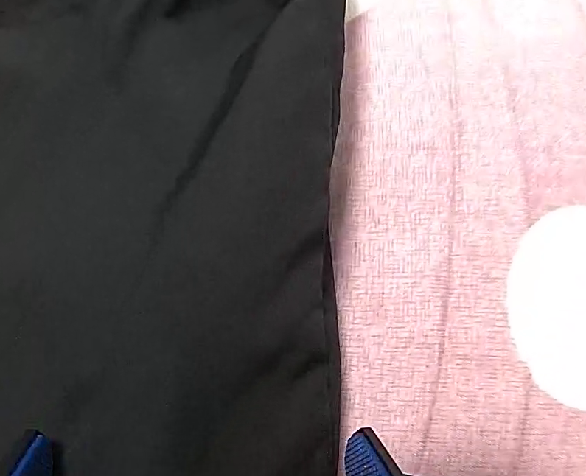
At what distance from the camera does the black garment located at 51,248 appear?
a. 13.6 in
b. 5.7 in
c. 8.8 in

b

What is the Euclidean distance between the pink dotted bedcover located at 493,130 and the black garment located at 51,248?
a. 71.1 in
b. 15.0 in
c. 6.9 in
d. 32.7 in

c

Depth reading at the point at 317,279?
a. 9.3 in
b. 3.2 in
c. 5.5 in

c

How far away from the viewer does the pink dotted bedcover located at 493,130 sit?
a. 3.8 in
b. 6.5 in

b

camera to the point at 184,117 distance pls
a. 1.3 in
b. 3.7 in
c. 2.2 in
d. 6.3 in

d

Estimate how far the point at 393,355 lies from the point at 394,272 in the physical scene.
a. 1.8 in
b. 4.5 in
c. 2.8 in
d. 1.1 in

d

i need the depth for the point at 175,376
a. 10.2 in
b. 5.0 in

b

